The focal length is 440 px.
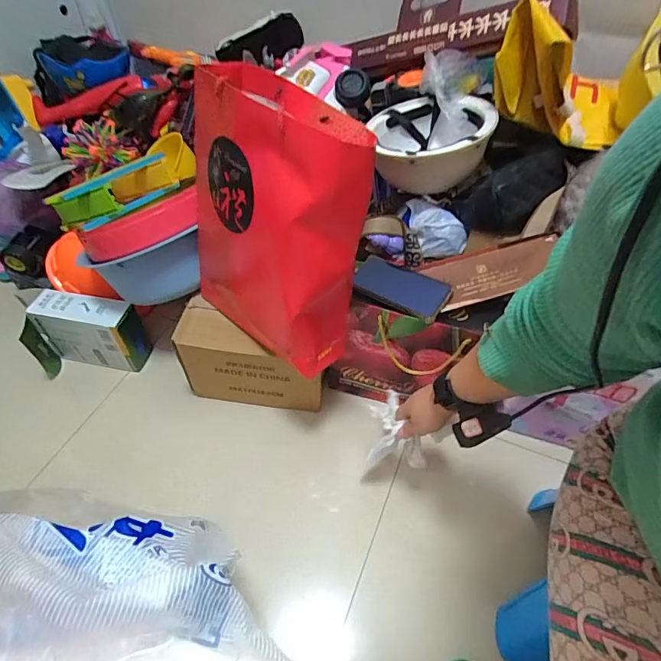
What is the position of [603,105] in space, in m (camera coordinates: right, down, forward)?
(0.481, -0.397, 0.778)

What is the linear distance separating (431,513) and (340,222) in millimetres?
552

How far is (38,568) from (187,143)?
860mm

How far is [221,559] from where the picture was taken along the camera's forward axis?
1.512 feet

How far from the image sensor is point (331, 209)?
510mm

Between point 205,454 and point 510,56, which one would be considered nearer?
point 510,56

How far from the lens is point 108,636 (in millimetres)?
378

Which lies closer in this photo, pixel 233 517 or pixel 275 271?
pixel 275 271

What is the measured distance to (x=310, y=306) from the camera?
61.8 centimetres

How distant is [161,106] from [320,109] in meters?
0.669

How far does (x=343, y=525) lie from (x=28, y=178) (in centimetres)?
99.1

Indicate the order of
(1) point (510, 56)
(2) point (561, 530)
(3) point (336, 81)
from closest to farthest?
(2) point (561, 530) → (1) point (510, 56) → (3) point (336, 81)

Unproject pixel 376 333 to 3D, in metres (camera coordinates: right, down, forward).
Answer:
(0.081, 0.006, 0.776)

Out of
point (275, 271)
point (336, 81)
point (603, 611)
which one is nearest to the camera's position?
point (603, 611)

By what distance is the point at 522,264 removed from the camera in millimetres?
729

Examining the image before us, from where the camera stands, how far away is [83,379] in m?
0.973

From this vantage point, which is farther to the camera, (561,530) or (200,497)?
(200,497)

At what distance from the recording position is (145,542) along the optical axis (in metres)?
0.428

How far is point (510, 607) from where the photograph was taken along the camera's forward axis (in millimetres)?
641

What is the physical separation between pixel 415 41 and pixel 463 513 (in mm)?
905

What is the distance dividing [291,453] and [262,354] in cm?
25.7

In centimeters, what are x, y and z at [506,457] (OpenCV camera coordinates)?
(33.4, 24.1, 83.6)

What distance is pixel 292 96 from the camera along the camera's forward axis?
1.918 feet
